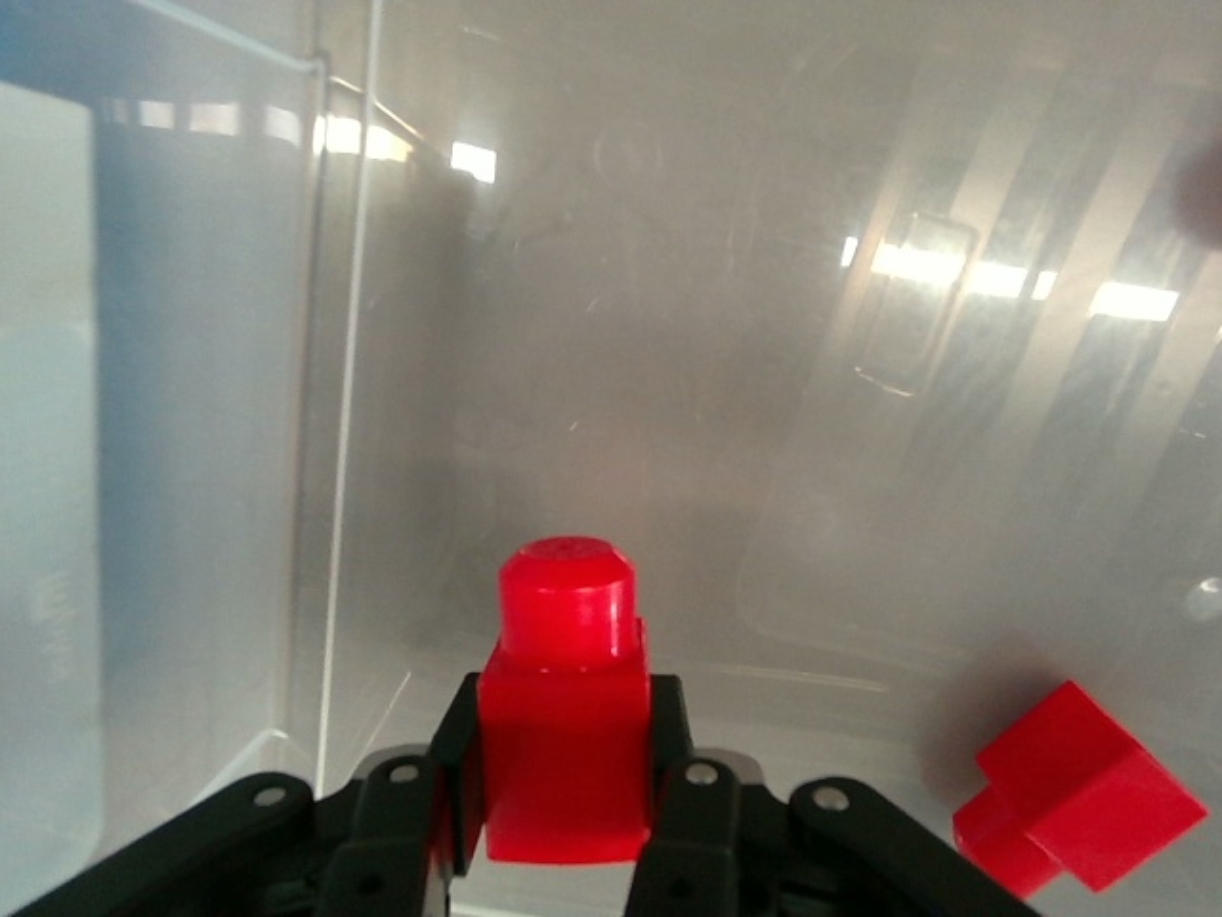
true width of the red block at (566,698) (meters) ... 0.03
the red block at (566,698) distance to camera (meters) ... 0.14
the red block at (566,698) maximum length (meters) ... 0.06
